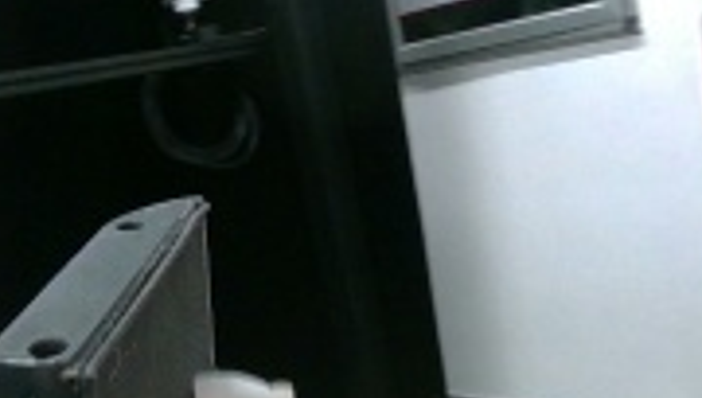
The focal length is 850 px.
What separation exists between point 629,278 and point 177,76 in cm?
101.5

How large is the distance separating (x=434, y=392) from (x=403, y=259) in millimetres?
309

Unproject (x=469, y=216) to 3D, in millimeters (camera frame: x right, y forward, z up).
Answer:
(286, 2004, -42)

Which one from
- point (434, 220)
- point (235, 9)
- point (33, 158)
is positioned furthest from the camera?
point (434, 220)

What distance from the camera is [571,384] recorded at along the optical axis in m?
1.93

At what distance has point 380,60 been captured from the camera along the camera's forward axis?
5.673 ft

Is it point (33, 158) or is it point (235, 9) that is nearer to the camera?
point (33, 158)

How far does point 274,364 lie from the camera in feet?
6.04

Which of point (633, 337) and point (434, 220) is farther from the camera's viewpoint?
point (434, 220)

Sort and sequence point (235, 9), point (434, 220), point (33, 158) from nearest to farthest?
point (33, 158) → point (235, 9) → point (434, 220)

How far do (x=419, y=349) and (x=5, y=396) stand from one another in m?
1.82

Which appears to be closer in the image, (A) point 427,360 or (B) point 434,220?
(A) point 427,360

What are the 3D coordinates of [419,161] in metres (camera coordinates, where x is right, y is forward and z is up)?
(0.170, 2.070, 0.091)

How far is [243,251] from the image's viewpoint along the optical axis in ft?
5.90

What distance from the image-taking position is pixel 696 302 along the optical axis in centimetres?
165.4

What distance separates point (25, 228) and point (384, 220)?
70.7cm

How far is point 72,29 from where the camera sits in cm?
155.6

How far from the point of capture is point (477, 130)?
192.6 centimetres

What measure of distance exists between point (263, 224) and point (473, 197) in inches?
19.83

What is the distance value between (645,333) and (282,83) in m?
0.93

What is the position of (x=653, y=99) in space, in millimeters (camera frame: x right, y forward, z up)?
(588, 1609, 193)

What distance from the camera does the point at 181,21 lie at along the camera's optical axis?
1.69 m

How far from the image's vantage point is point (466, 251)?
204.6cm
